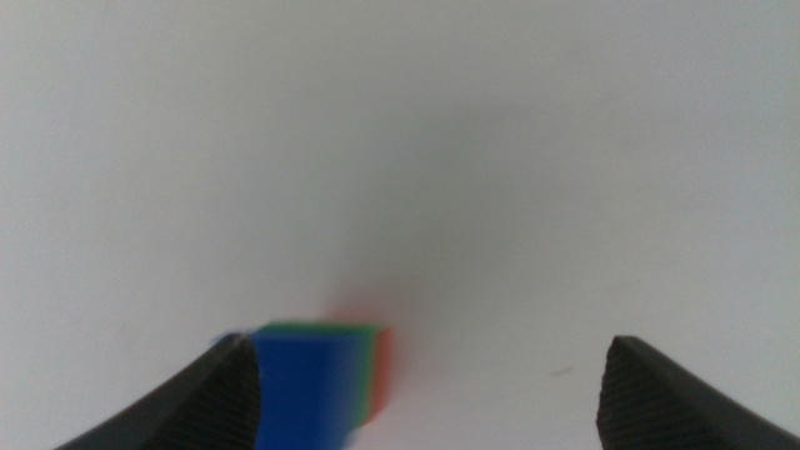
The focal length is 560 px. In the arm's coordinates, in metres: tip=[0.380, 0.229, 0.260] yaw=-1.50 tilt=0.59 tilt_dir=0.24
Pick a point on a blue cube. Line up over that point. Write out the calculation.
Blue cube: pixel (301, 380)
Where the gripper would land: (455, 366)
Gap right in the picture ~ -0.060 m
Gap up in the picture ~ -0.005 m
Picture right, in the arm's axes = (cos(yaw), sin(yaw)) = (cos(-1.50), sin(-1.50)) = (0.071, -0.997)
Picture up, in the arm's axes = (-sin(yaw), cos(yaw)) = (0.997, 0.071)
Move = gap right * picture right + gap up * picture up = -0.060 * (0.071, -0.997) + (-0.005) * (0.997, 0.071) = (-0.009, 0.059) m
Target = tip + move = (0.380, 0.229) + (-0.009, 0.059) = (0.371, 0.288) m
Length of the move = sqrt((-0.009)**2 + 0.059**2) = 0.060 m
Lined up already (within 0.02 m)? 0.060 >= 0.02, so no
